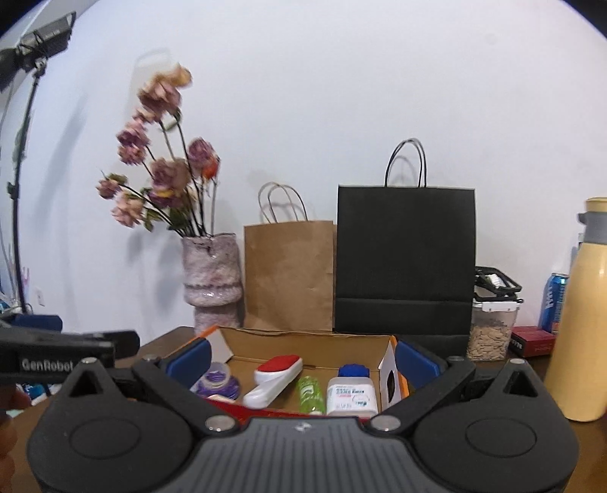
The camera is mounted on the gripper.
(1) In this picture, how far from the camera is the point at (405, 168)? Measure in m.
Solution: The camera is 0.546 meters from the point at (405, 168).
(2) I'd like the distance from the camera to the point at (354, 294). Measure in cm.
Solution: The point at (354, 294) sits about 49.9 centimeters away.
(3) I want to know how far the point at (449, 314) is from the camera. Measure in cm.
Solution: That's 45.6 centimeters.
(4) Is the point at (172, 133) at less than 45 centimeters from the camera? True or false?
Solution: false
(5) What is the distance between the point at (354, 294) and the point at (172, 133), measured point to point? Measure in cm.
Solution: Roughly 65.6 centimeters.
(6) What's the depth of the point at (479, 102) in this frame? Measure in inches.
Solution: Close to 18.4 inches.
